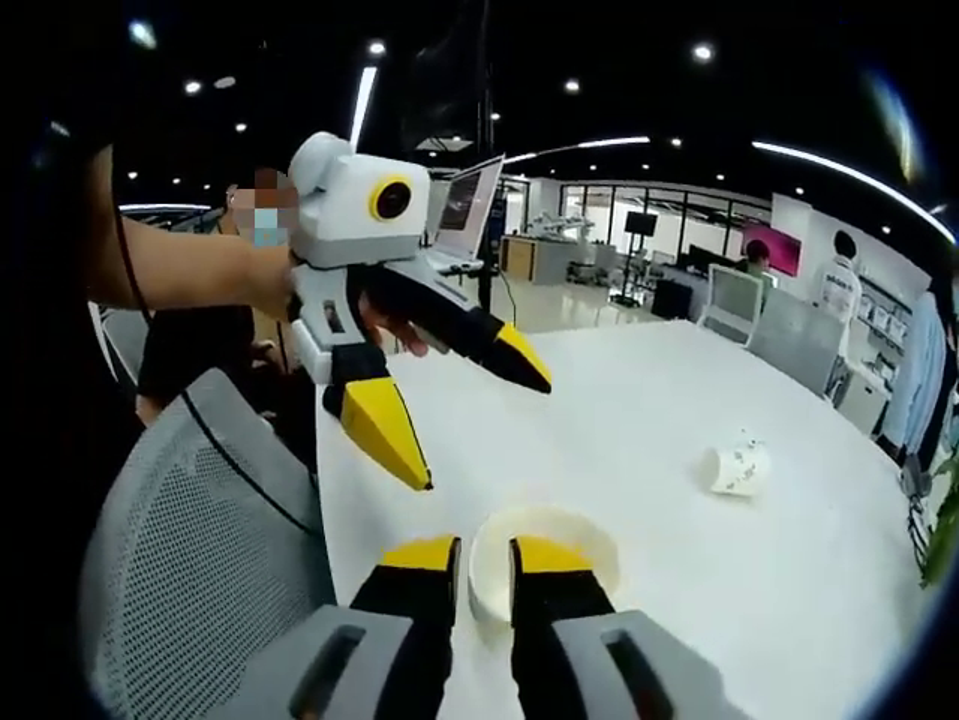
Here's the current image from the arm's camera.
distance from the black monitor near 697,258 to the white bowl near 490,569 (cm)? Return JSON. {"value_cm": 493.1}
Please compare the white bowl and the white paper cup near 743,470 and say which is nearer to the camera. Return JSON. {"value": "white bowl"}
